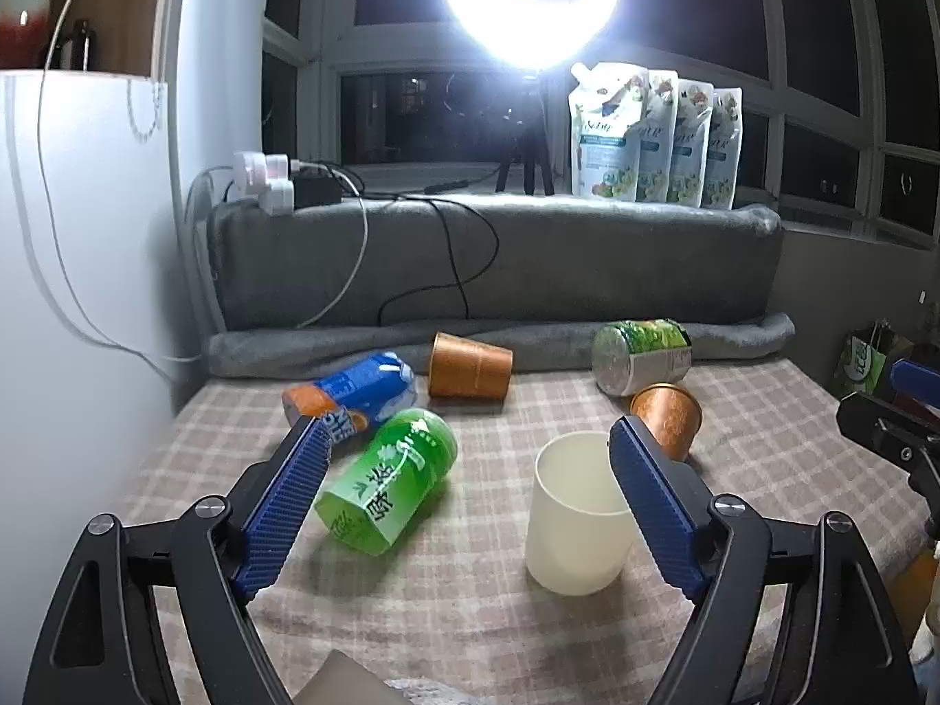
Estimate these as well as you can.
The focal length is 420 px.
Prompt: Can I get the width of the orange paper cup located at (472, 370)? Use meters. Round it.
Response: 0.08 m.

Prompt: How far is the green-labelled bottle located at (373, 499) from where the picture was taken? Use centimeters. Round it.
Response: 24 cm.

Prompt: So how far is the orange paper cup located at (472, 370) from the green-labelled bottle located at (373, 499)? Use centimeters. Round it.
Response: 20 cm.

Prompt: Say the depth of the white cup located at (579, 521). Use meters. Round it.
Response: 0.20 m.

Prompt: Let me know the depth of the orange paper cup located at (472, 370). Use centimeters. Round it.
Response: 43 cm.

